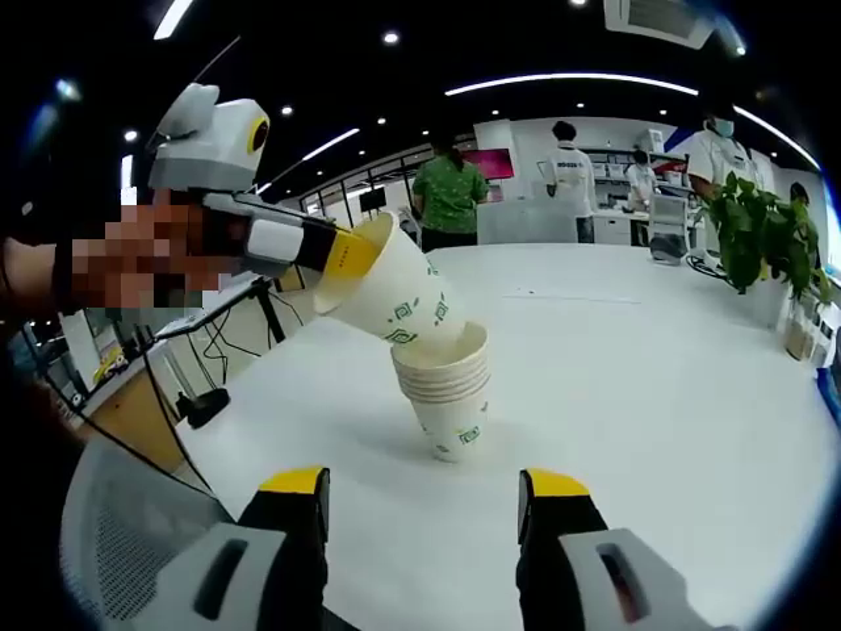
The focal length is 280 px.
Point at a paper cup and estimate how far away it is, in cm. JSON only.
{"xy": [454, 426], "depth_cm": 21.2}
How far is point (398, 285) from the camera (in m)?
0.148
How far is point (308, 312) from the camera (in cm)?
315.0
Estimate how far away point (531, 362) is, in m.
0.341
